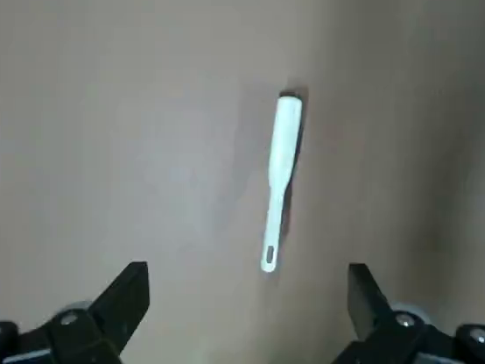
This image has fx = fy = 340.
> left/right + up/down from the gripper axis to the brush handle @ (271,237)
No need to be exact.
Move 1 centimeter to the right and 12 centimeters down.
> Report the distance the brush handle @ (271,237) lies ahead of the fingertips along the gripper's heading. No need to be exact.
I'd say 37 centimeters.
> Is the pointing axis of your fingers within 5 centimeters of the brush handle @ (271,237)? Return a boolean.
false
